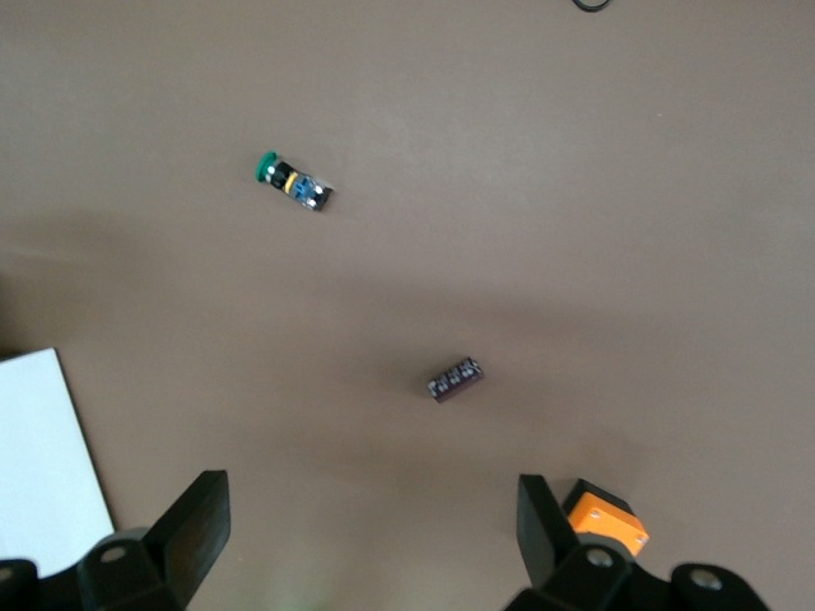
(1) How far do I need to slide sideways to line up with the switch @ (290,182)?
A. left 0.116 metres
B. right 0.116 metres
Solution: A. left 0.116 metres
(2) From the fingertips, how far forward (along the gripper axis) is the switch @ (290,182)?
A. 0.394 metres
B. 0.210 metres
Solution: A. 0.394 metres
